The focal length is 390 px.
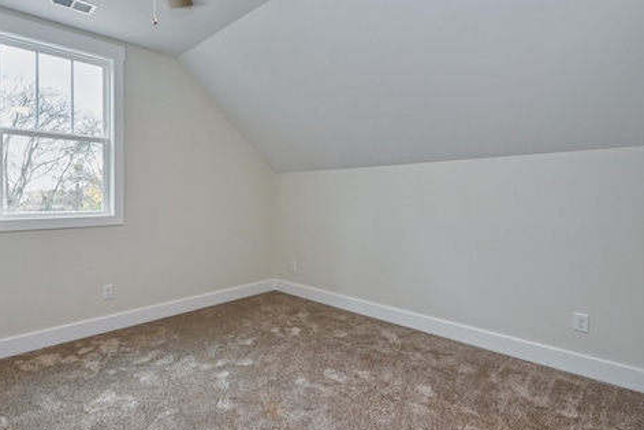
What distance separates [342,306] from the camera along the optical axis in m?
4.00

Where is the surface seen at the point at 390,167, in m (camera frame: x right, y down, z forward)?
(0.59, -0.43, 3.60)

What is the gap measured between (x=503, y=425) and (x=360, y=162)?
2324 millimetres

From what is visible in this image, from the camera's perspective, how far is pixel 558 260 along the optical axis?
9.14 feet

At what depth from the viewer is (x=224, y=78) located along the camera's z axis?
352 cm

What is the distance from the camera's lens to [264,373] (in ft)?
8.42

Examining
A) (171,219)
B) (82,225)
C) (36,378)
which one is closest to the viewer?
(36,378)

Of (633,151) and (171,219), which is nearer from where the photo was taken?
(633,151)

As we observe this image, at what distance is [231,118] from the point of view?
13.2ft

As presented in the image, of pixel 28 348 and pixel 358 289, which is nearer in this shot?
pixel 28 348

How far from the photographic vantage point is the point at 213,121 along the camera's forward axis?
3.93 m

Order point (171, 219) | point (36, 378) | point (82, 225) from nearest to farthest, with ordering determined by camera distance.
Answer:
point (36, 378), point (82, 225), point (171, 219)

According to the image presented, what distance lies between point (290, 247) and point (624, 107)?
3105mm

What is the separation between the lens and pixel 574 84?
235 cm

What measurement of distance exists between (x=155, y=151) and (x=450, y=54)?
254 cm

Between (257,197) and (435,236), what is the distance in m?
2.03

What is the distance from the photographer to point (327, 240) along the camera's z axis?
13.6 ft

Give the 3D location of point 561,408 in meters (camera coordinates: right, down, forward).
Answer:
(1.26, 1.03, 2.28)

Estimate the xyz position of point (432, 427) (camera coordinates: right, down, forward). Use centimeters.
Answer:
(53, 105, 204)

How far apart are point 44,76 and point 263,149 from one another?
2.14 meters

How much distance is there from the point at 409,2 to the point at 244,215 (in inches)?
108

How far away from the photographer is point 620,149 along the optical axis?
8.35ft

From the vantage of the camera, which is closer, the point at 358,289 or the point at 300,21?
the point at 300,21
